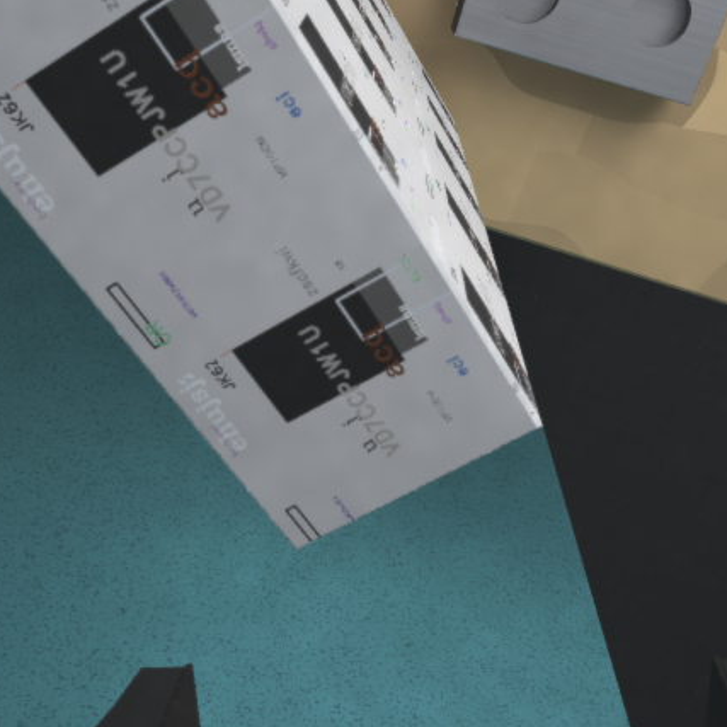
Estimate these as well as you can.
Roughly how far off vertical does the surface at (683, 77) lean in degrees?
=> 90°.
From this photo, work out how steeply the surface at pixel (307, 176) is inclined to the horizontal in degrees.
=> 0°.
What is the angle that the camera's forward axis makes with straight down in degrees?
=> 28°.
